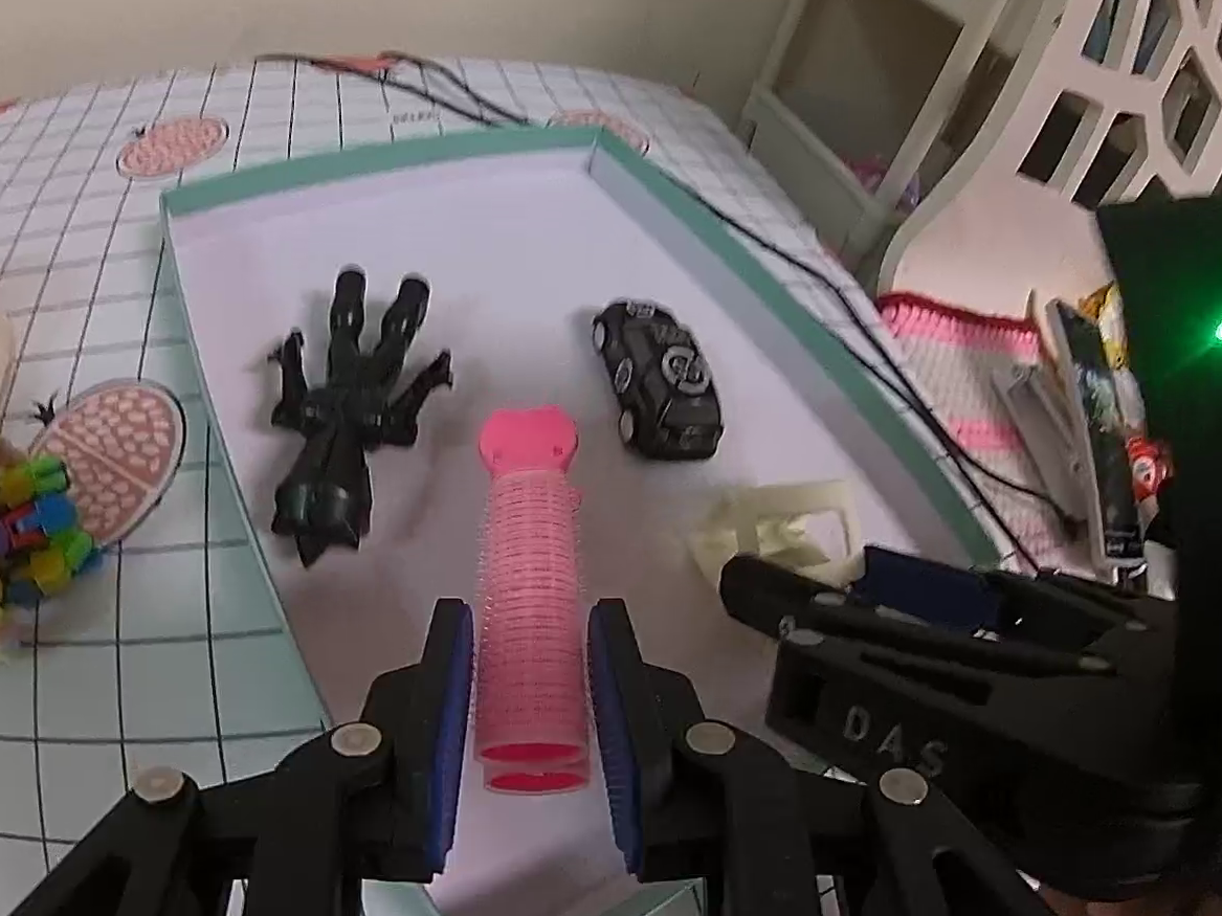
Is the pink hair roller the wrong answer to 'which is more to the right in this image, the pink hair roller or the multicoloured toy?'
no
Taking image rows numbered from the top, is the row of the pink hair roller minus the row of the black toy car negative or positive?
positive
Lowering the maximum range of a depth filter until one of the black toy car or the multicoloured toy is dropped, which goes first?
the black toy car
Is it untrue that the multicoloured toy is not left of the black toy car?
yes
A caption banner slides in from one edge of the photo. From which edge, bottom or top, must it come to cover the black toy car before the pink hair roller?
top
